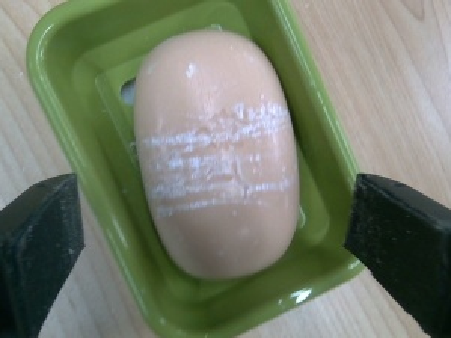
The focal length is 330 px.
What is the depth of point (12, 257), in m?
0.062
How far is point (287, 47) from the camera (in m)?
0.119
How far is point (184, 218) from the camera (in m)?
0.111
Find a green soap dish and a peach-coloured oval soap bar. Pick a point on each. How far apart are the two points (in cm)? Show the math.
Green soap dish: pixel (94, 36), depth ≈ 12.3 cm
Peach-coloured oval soap bar: pixel (216, 141), depth ≈ 10.8 cm
Difference across the image ≈ 6.1 cm
Depth difference = 12.3 - 10.8 = 1.5 cm
Distance = √(difference across the image² + depth difference²) = √(6.1² + 1.5²) = 6.3 cm
